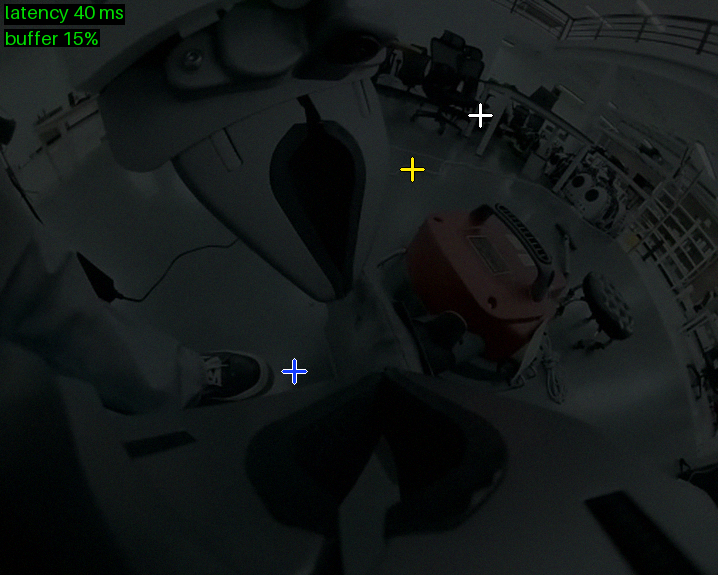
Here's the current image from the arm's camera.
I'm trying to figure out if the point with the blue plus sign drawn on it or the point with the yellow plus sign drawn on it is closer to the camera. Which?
In the comparison between the point with the blue plus sign drawn on it and the point with the yellow plus sign drawn on it, the closer to the camera is the point with the blue plus sign drawn on it.
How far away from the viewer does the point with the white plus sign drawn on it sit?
From the lens, the point with the white plus sign drawn on it is about 69.3 inches away.
